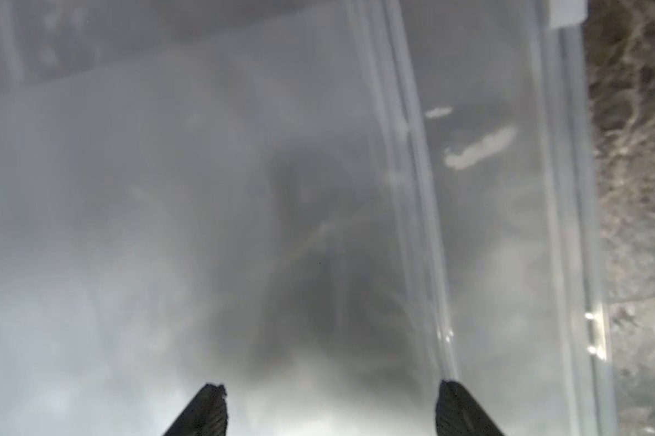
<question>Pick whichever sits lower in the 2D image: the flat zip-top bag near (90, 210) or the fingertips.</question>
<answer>the fingertips</answer>
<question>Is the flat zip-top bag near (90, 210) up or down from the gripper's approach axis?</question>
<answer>up</answer>
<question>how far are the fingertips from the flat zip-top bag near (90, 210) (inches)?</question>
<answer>around 3.6 inches</answer>
